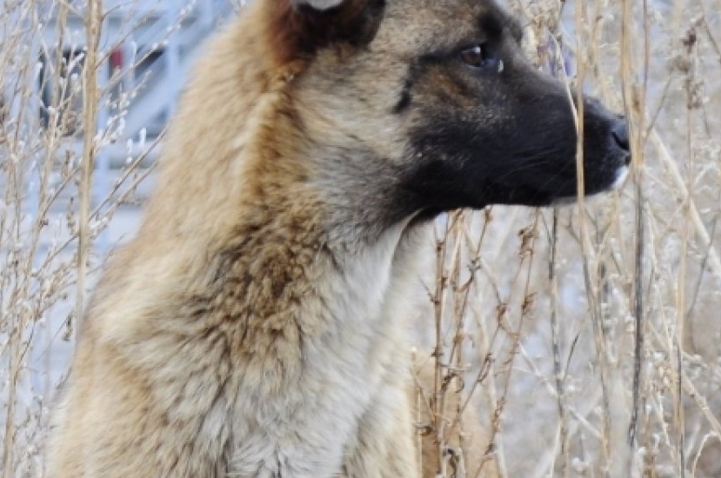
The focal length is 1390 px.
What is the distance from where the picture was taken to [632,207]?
207 inches

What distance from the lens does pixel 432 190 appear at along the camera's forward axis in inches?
127

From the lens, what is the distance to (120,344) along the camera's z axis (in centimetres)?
313

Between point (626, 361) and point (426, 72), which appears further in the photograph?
point (626, 361)

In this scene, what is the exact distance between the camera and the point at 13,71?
4491 millimetres

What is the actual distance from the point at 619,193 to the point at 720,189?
61.4 inches

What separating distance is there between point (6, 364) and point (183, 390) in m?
1.91

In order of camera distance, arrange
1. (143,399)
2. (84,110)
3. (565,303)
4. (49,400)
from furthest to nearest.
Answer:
1. (565,303)
2. (49,400)
3. (84,110)
4. (143,399)

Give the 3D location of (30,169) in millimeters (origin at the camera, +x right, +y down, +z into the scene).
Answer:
(-1045, -219, 4448)

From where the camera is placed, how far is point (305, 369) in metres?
3.13

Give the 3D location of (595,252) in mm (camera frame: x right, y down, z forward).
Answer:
(585, 34, 3445)

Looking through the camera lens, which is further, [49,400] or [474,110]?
[49,400]

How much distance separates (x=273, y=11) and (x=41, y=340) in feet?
14.6

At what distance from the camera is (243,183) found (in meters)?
3.07

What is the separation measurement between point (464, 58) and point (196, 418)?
1021 mm

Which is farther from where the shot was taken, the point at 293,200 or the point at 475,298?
the point at 475,298

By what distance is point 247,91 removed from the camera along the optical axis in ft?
10.5

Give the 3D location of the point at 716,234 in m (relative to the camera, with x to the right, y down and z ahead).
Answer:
(1.43, -0.02, 5.55)

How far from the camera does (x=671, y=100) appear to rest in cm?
568

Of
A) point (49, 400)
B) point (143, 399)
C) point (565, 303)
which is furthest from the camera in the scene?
point (565, 303)

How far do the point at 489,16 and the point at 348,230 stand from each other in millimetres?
609

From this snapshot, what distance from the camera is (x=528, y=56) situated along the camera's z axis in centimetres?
346

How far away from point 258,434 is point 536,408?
2.74 metres
